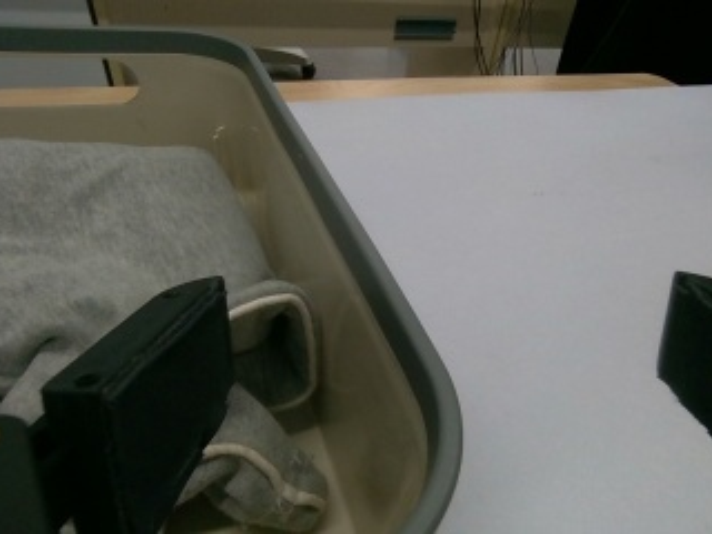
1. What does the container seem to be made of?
It seems to be made of plastic.
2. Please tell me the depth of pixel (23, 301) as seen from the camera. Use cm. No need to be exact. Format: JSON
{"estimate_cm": 16}
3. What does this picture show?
A plastic bin holding grey fabric sits on a white-covered table, with two black gripper fingers in the foreground.
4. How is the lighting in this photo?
It is rather dim and muted.
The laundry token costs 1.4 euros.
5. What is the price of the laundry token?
1.4 euros
